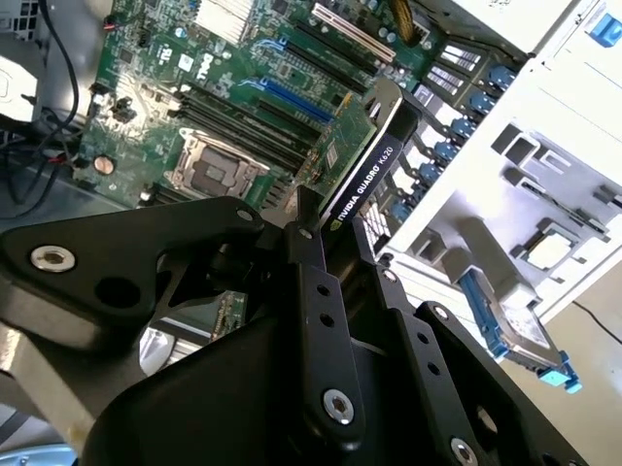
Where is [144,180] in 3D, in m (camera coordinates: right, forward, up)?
(-0.190, 0.438, 0.060)

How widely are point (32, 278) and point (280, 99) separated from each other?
35.9 cm

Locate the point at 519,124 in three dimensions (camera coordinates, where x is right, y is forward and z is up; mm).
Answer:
(227, 412, 116)

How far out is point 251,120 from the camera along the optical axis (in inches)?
15.79

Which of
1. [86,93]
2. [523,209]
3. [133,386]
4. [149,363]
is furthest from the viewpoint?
[149,363]

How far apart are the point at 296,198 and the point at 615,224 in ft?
1.744

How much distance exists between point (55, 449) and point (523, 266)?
599 millimetres

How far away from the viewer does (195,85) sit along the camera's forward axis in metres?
0.384

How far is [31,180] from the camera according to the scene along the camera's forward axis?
16.19 inches

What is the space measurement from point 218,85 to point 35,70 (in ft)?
0.499

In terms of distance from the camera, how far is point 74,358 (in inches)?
2.49

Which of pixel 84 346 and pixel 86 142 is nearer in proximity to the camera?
pixel 84 346

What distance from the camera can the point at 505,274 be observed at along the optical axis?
0.384 metres

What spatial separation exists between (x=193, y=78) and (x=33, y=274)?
365 millimetres

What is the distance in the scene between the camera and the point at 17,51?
31.4 cm

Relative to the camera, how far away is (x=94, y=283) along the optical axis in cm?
6.5

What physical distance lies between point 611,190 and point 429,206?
0.324m

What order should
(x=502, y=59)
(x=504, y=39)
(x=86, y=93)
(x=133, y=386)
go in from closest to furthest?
1. (x=133, y=386)
2. (x=504, y=39)
3. (x=502, y=59)
4. (x=86, y=93)

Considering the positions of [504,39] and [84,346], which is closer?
[84,346]

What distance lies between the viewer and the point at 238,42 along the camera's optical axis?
0.363 m

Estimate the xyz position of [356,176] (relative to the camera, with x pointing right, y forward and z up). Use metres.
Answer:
(0.015, 0.128, 0.019)

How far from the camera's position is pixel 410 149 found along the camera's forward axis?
0.333 metres
